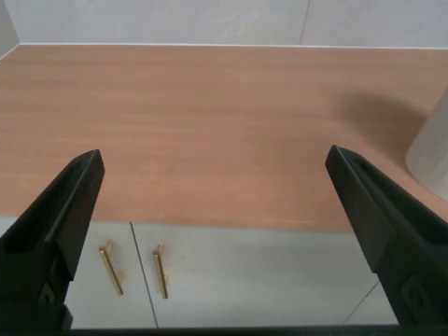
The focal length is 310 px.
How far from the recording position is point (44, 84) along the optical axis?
0.593 meters

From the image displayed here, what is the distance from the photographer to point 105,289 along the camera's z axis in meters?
0.519

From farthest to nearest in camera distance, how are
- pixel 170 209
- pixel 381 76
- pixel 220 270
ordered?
1. pixel 381 76
2. pixel 220 270
3. pixel 170 209

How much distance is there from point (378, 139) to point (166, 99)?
36.4 centimetres

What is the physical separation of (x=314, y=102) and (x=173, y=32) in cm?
41.2

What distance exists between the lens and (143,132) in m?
0.480

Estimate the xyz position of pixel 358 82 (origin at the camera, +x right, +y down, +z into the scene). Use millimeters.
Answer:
(276, -177, 658)

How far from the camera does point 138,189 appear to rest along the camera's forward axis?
1.266 feet

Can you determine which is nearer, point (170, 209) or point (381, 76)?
point (170, 209)

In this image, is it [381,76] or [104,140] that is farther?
[381,76]

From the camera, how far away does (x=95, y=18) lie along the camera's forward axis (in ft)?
2.404

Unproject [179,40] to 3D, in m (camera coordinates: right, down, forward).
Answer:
(-0.116, -0.330, 0.782)

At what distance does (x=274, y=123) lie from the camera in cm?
52.0

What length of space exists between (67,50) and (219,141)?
1.766ft

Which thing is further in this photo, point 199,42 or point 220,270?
point 199,42

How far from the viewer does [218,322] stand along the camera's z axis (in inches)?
24.58

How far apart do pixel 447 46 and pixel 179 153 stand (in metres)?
0.791

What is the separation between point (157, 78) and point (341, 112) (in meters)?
0.364

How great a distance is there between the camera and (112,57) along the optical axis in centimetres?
71.1

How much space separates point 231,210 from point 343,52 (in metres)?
0.612

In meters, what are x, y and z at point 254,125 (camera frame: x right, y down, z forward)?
(0.048, -0.071, 0.512)

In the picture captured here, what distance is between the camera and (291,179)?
417 millimetres

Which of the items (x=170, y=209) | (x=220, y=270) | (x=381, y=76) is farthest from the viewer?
(x=381, y=76)
